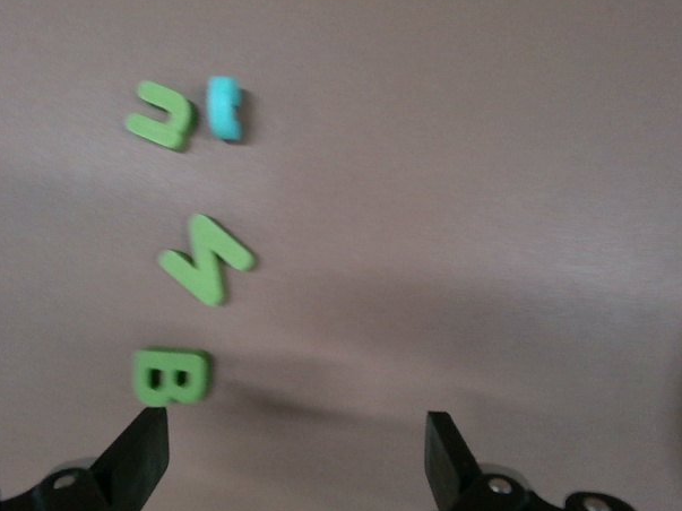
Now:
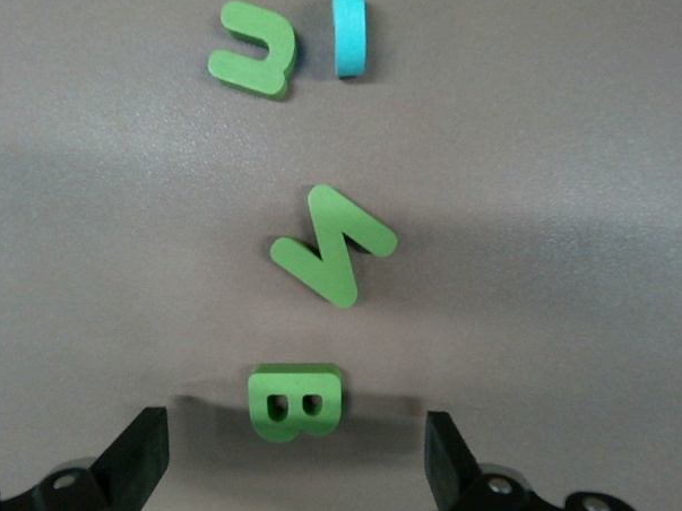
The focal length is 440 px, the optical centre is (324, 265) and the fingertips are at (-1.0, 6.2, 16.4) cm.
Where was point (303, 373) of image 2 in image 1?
[176, 354]
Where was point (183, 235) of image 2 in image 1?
[97, 242]
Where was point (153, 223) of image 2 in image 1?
[75, 231]
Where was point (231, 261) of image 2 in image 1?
[130, 264]
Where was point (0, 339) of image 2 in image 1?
out of view
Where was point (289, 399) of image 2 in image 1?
[163, 373]
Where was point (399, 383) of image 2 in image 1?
[255, 369]
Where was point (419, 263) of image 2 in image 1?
[271, 278]
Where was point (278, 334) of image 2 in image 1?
[160, 320]
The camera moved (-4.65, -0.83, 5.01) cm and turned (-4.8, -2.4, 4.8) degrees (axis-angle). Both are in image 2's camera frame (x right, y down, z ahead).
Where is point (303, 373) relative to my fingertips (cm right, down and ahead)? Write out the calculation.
Same point in image 1: (176, 354)
Lens distortion: small
With the camera's turn undone = (176, 354) rotated by (4.8, 2.4, -4.8) degrees = (204, 326)
Parallax in x = 204 - 303 = -99 px
Pixels from centre = 204 - 324 = -120 px
Depth = (focal length * move right - pixels from centre * move ahead) / parallax = (440 * (-4.65) - (-120) * 5.01) / (-99) = (-2046 - (-601.2)) / (-99) = -1444.8 / (-99) = 14.6 cm
Right of the camera = (x - centre x) * depth / focal length = (303 - 324) * 14.6 / 440 = -0.7 cm
Down from the camera = (y - centre y) * depth / focal length = (373 - 265) * 14.6 / 440 = 3.6 cm
From the fingertips = (right, down, depth) - fingertips = (-0.7, 3.6, 14.6) - (-1.0, 6.2, 16.4) = (0.3, -2.6, -1.8) cm
Between the fingers? no
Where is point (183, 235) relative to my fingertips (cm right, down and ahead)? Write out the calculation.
Same point in image 1: (97, 242)
Lens distortion: small
With the camera's turn undone = (97, 242) rotated by (4.8, 2.4, -4.8) degrees = (116, 224)
Parallax in x = 116 - 183 = -67 px
Pixels from centre = 116 - 324 = -208 px
Depth = (focal length * move right - pixels from centre * move ahead) / parallax = (440 * (-4.65) - (-208) * 5.01) / (-67) = (-2046 - (-1042.08)) / (-67) = -1003.92 / (-67) = 15.0 cm
Right of the camera = (x - centre x) * depth / focal length = (183 - 324) * 15.0 / 440 = -4.8 cm
Down from the camera = (y - centre y) * depth / focal length = (235 - 265) * 15.0 / 440 = -1.0 cm
From the fingertips = (right, down, depth) - fingertips = (-4.8, -1.0, 15.0) - (-1.0, 6.2, 16.4) = (-3.8, -7.2, -1.4) cm
Between the fingers? no
